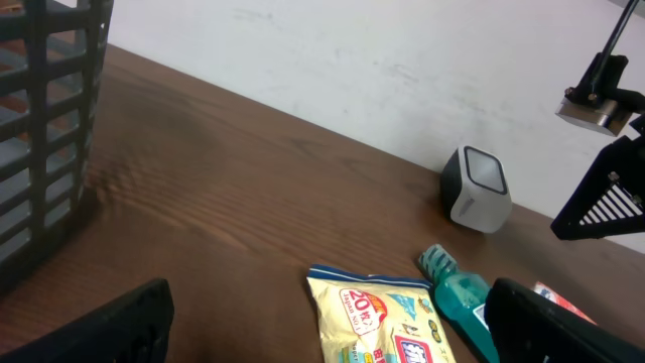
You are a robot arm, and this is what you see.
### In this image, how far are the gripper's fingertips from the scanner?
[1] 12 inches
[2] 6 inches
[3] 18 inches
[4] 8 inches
[3] 18 inches

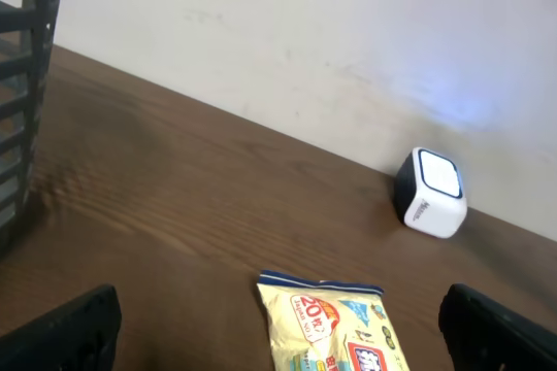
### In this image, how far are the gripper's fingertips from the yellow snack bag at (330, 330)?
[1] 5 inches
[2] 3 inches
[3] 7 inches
[3] 7 inches

